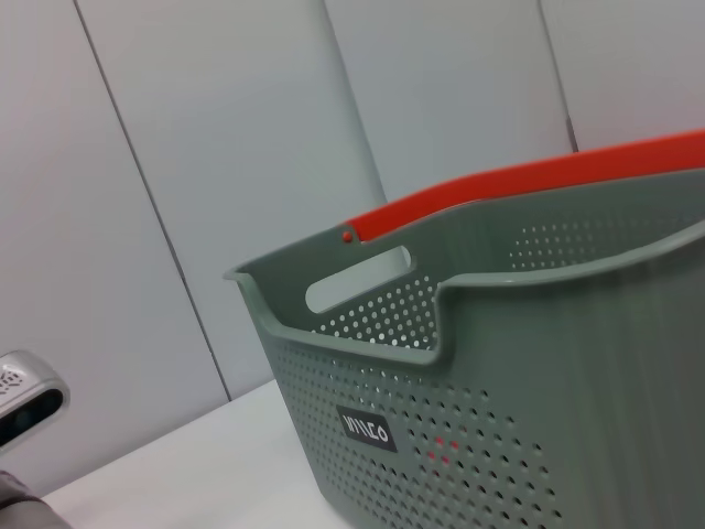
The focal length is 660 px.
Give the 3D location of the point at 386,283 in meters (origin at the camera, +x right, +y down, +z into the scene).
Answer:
(0.024, 0.015, 0.591)

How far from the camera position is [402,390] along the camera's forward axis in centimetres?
33.0

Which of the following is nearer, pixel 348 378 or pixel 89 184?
pixel 348 378

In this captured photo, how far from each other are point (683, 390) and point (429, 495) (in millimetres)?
156

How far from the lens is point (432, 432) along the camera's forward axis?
1.066 ft

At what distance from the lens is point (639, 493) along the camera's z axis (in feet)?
0.82

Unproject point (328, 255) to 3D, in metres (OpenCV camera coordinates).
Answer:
(-0.026, -0.010, 0.564)

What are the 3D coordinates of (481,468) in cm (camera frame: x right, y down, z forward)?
(5.6, 9.2, 30.4)

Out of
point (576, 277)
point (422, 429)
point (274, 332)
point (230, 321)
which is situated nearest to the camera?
point (576, 277)

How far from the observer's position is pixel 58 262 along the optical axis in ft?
2.53

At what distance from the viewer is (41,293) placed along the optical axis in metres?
0.77

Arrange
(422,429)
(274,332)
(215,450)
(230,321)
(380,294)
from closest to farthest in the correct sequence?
(422,429), (274,332), (380,294), (215,450), (230,321)

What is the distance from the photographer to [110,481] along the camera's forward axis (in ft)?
2.39

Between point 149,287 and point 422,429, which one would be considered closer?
point 422,429

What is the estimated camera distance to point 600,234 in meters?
0.51

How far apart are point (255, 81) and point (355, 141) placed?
6.16 inches

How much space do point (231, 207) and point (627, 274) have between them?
0.68 m

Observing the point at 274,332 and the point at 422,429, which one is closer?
the point at 422,429

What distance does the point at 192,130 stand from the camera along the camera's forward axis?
823 mm

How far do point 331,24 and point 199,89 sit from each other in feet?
0.63

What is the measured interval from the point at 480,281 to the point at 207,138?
0.65m

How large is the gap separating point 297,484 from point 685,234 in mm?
440

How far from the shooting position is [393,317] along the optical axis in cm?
59.4
